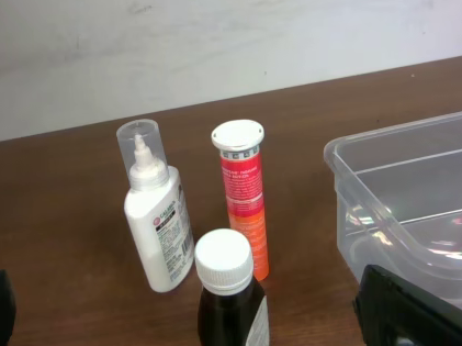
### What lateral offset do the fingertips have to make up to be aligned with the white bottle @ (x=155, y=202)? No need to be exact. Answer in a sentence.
Seen from the wrist camera, the white bottle @ (x=155, y=202) is offset from the fingertips by 1in left.

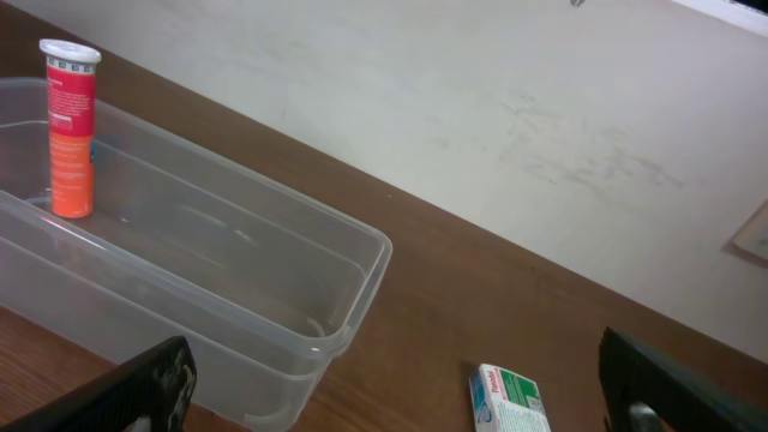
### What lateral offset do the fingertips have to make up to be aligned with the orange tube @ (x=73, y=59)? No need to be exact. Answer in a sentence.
Seen from the wrist camera, the orange tube @ (x=73, y=59) is offset from the fingertips by 9in left.

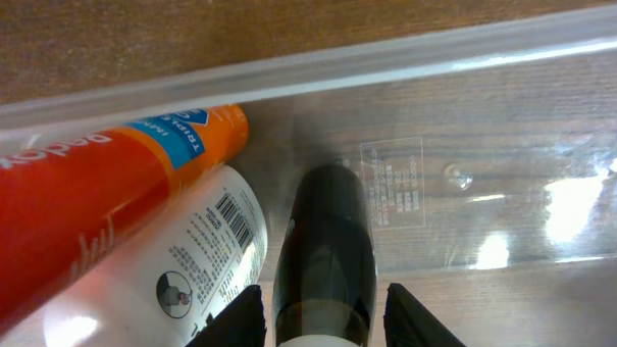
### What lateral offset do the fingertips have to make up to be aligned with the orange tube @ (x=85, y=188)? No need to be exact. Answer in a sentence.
Seen from the wrist camera, the orange tube @ (x=85, y=188) is offset from the fingertips by 2in left.

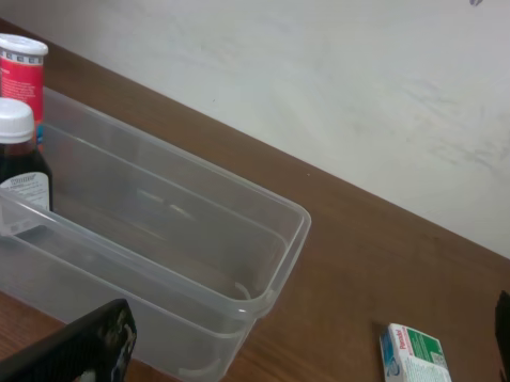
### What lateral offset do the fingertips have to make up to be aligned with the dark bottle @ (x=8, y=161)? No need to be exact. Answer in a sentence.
Seen from the wrist camera, the dark bottle @ (x=8, y=161) is offset from the fingertips by 8in left.

